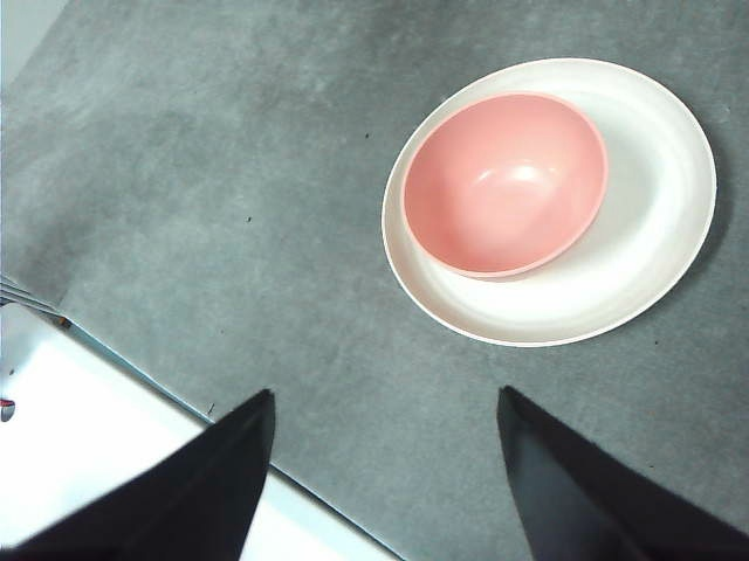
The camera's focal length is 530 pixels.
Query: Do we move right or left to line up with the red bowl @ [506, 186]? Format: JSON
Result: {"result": "right"}
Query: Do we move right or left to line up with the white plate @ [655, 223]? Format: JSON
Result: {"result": "right"}
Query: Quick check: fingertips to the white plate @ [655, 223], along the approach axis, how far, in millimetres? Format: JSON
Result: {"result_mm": 208}
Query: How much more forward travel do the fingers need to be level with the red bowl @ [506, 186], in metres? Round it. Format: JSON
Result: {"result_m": 0.27}
